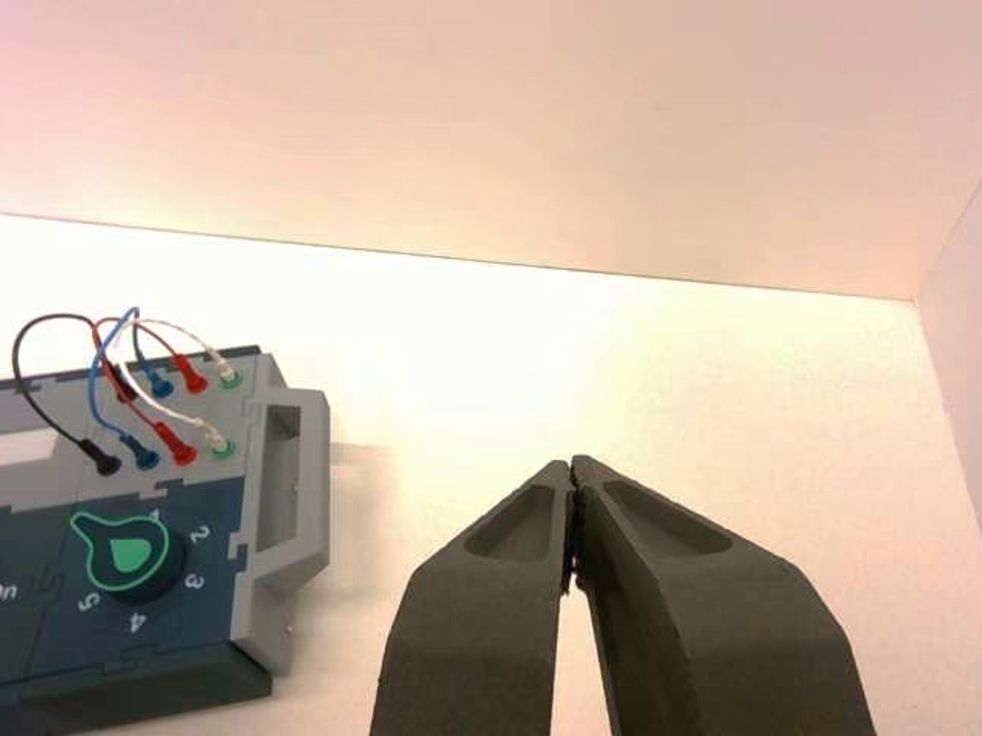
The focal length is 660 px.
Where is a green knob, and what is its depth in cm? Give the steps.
Pixel: (132, 545)
Edge pixels: (86, 557), (182, 562)
Size in pixels = sqrt((182 - 86)^2 + (562 - 557)^2) = 96 px
True size ≈ 4.8 cm
Depth = focal length * true size / size in pixels = 660 * 4.8 / 96 = 33.0 cm
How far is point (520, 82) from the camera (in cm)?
50.9
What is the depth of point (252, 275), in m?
0.644
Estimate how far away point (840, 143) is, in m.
0.511
